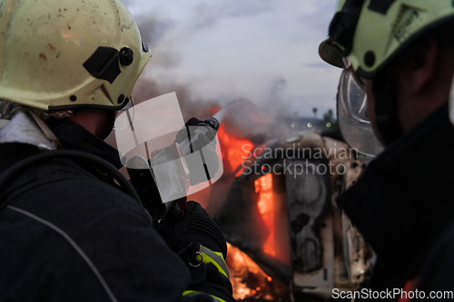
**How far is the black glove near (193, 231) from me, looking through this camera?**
0.625 m.

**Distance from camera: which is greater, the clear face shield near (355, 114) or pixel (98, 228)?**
The clear face shield near (355, 114).

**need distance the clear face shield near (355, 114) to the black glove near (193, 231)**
0.424 m.

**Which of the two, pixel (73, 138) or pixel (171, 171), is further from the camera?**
Pixel (171, 171).

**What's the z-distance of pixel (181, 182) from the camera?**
0.647 m.

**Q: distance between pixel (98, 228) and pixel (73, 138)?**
0.146 m.

